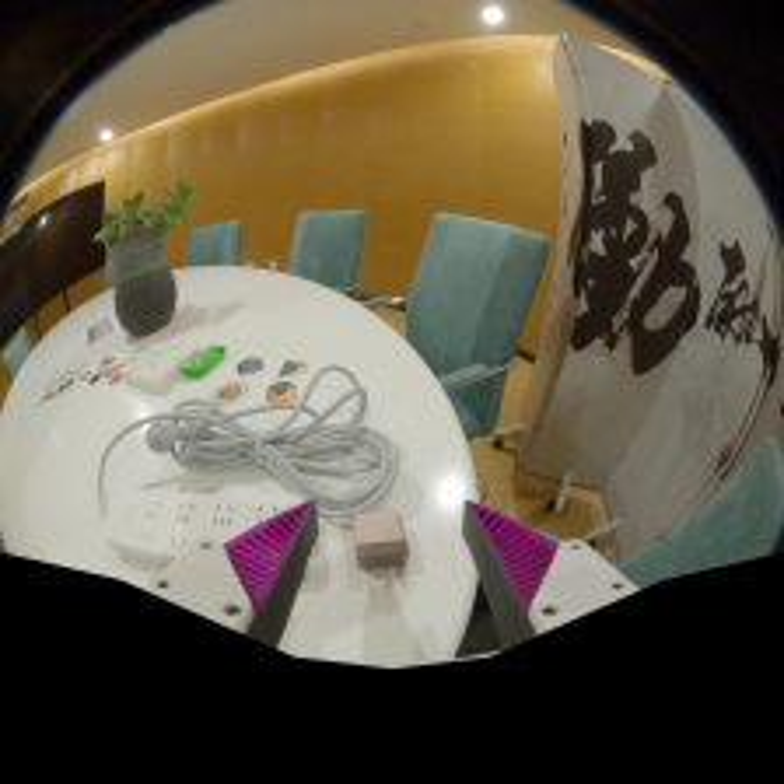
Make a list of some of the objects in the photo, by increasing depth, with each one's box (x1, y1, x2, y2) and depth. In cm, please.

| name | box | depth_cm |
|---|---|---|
| white power strip | [105, 490, 301, 567] | 18.9 |
| beige power adapter | [354, 511, 410, 570] | 21.7 |
| coiled grey cable | [98, 364, 399, 514] | 27.5 |
| round colorful sticker | [214, 382, 248, 402] | 41.0 |
| round colorful sticker | [266, 382, 298, 406] | 42.1 |
| green plastic object | [182, 346, 224, 378] | 44.7 |
| round colorful sticker | [280, 360, 308, 378] | 46.9 |
| round colorful sticker | [238, 357, 262, 374] | 47.6 |
| teal chair | [406, 214, 550, 438] | 82.6 |
| teal chair | [287, 210, 368, 294] | 131.7 |
| teal chair | [186, 220, 242, 266] | 153.1 |

